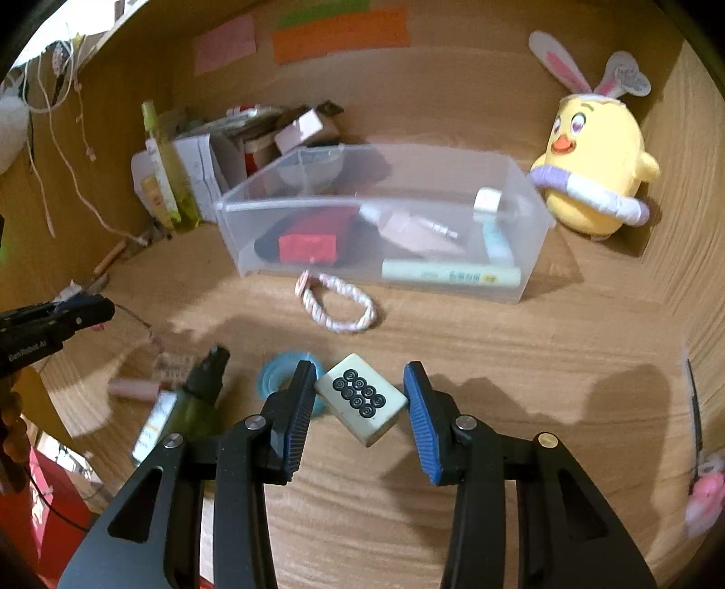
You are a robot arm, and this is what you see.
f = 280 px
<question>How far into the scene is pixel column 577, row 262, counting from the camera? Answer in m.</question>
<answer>0.22m</answer>
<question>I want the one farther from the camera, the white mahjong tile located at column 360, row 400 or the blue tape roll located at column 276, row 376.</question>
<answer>the blue tape roll</answer>
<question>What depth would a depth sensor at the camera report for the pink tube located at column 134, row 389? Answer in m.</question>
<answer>0.15m</answer>
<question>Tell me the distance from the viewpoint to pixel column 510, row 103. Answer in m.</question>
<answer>0.27m</answer>
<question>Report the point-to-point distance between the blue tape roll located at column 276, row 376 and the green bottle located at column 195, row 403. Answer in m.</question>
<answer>0.05m</answer>
